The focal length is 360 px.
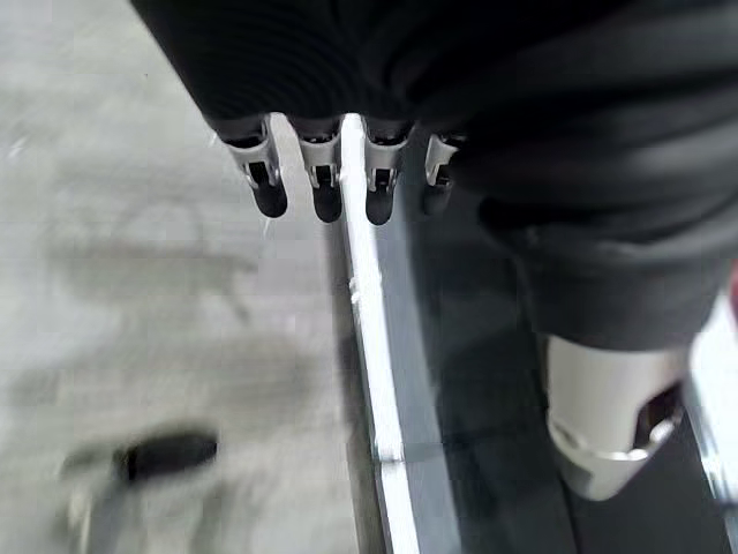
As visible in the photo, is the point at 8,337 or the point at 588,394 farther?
the point at 8,337

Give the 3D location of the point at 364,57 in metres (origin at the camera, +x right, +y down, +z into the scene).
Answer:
(-0.002, -0.039, 0.058)

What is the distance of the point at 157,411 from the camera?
51.4 cm

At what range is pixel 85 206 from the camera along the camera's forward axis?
54.5 cm

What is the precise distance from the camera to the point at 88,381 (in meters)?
0.49

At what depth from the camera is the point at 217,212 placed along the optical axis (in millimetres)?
621

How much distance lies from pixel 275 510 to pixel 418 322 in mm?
356

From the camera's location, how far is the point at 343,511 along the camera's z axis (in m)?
0.58

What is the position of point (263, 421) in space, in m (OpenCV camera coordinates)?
(-0.178, 0.194, 0.568)

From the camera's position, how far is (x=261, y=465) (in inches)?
21.69

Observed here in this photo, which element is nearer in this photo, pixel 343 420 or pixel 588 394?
pixel 588 394

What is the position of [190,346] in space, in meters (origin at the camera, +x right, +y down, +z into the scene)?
(-0.284, 0.074, 0.552)

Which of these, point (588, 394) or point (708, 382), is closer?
point (588, 394)

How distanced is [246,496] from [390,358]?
295 mm

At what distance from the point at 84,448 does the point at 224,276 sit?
29.5 centimetres

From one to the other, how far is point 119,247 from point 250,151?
1.787 ft

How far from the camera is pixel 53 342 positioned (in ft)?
1.59

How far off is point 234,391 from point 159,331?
142 millimetres

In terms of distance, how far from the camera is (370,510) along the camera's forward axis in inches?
23.68

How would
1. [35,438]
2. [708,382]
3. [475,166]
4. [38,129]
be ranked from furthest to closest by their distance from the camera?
1. [38,129]
2. [35,438]
3. [708,382]
4. [475,166]

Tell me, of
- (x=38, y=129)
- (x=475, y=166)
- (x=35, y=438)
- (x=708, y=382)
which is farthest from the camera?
(x=38, y=129)

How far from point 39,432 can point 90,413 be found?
5.6 cm

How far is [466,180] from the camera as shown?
0.07m
